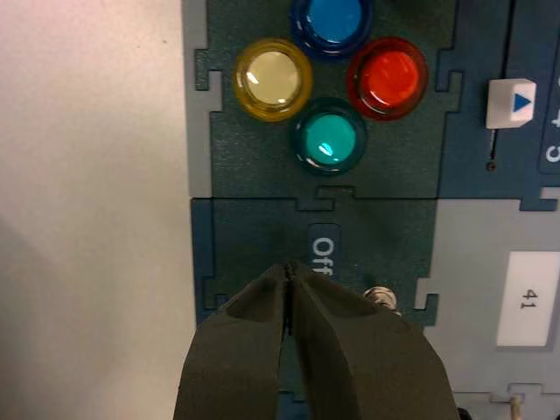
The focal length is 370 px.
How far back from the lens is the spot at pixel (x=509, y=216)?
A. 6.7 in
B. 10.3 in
A

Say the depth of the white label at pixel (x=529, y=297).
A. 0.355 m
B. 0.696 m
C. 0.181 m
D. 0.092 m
C

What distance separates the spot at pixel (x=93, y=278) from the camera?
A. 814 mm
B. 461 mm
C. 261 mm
C

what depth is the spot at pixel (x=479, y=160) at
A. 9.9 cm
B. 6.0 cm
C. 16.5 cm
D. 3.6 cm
C

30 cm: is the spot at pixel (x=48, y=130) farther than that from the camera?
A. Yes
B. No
B

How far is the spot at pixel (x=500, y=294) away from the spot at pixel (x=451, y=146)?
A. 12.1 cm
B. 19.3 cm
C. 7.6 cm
C

